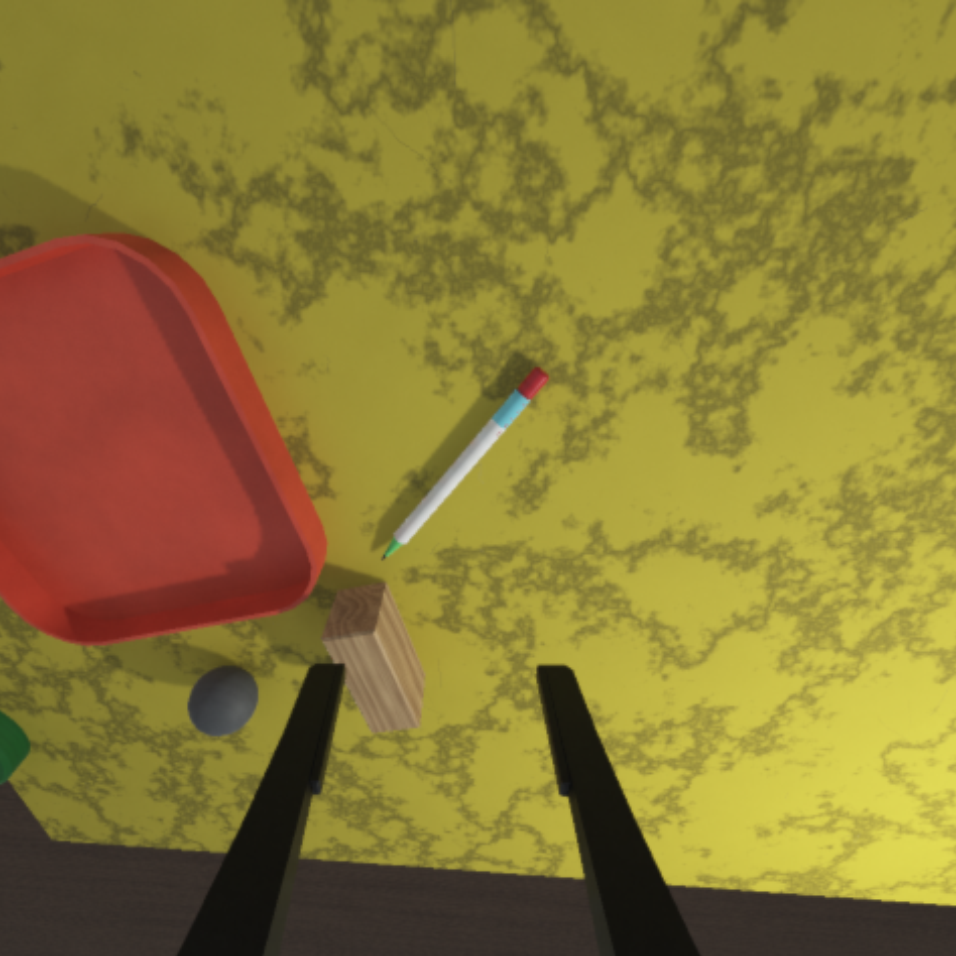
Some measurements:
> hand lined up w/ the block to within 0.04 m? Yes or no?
No
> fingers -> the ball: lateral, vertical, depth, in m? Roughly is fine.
0.13 m to the left, 0.15 m down and 0.10 m forward in the gripper frame.
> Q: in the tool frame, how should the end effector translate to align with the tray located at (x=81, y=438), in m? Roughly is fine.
Move the gripper 0.17 m to the left and 0.01 m up.
